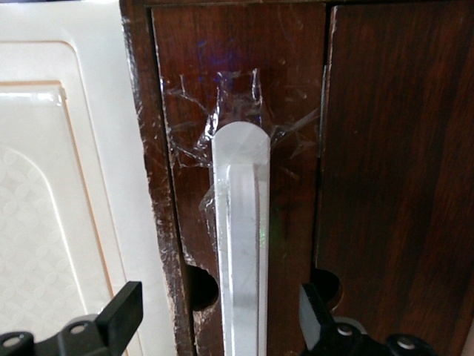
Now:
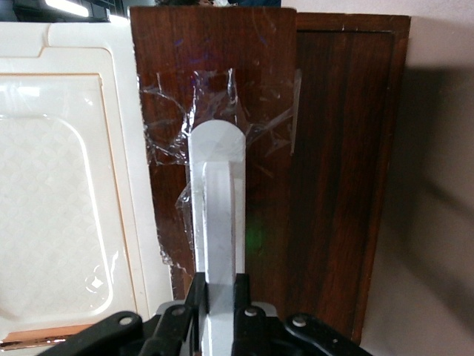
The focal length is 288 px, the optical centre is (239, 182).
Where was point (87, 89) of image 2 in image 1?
[46, 104]
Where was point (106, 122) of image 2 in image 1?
[76, 152]
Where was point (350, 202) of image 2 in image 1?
[439, 264]
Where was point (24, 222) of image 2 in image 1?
out of view
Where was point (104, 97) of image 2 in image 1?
[71, 116]
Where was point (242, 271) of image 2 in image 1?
moved
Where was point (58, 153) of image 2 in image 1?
[16, 193]
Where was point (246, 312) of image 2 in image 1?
on the gripper
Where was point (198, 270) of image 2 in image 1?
moved
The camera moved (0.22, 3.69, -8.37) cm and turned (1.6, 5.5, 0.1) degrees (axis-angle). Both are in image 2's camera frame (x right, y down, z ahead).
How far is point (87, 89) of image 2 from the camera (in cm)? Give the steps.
Match in image 1: (46, 104)
Lens distortion: small
With the camera's turn undone = (46, 104) rotated by (-1.6, -5.5, -0.1) degrees = (5, 108)
Disparity in x = 5 − 87 = -82 px
Pixels from centre = 5 − 239 = -234 px
Depth = (focal length × move right − pixels from centre × move ahead) ÷ disparity = (288 × 0.22 − (-234) × (-8.37)) ÷ (-82) = (63.36 − 1958.58) ÷ (-82) = -1895.22 ÷ (-82) = 23.1 cm
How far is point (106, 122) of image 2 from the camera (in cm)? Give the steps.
Match in image 1: (76, 152)
Lens distortion: small
With the camera's turn undone = (76, 152) rotated by (-1.6, -5.5, -0.1) degrees = (38, 159)
Disparity in x = 38 − 106 = -68 px
Pixels from centre = 38 − 239 = -201 px
Depth = (focal length × move right − pixels from centre × move ahead) ÷ disparity = (288 × 0.22 − (-201) × (-8.37)) ÷ (-68) = (63.36 − 1682.37) ÷ (-68) = -1619.01 ÷ (-68) = 23.8 cm
